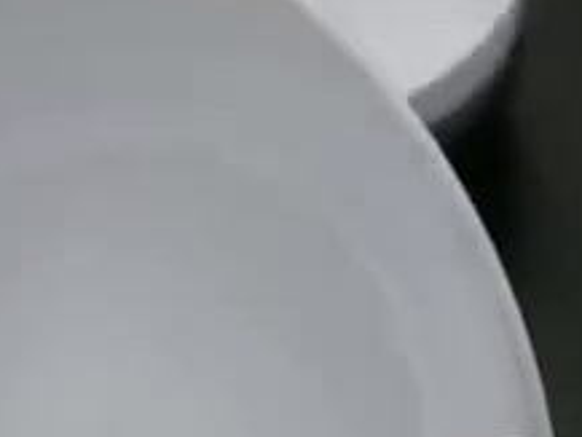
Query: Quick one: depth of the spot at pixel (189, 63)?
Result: 134 mm.
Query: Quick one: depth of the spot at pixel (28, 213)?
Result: 157 mm.
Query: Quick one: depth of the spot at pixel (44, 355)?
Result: 159 mm.
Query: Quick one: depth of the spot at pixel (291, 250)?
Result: 139 mm.
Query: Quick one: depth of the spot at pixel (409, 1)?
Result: 293 mm.
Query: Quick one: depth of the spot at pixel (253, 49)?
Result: 125 mm.
